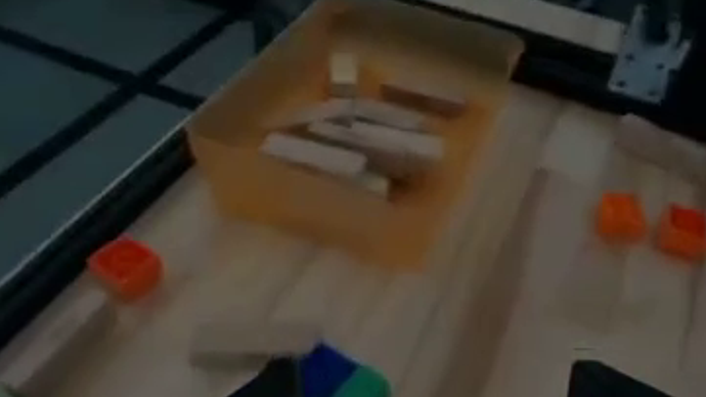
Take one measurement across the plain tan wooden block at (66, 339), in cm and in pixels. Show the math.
True span ≈ 7.3 cm
Endpoints: (16, 394), (106, 297)
Apparent span = √((106 − 16)² + (394 − 297)²) = 132 px
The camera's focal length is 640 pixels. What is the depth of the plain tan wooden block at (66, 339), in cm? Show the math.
Distance from the camera = focal length × true span / apparent span = 640 × 7.3 / 132 = 35.4 cm
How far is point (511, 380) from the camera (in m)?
0.399
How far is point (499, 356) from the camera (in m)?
0.410
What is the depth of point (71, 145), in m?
1.718
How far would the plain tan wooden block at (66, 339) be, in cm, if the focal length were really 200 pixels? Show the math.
Distance from the camera = focal length × true span / apparent span = 200 × 7.3 / 132 = 11.1 cm
